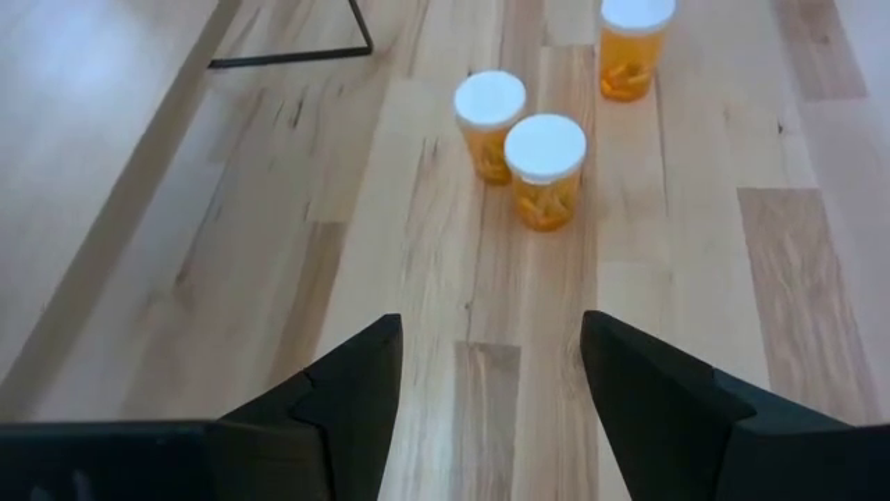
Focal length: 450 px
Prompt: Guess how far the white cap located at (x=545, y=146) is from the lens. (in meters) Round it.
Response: About 0.25m from the camera.

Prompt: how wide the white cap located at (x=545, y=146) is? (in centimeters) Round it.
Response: 4cm

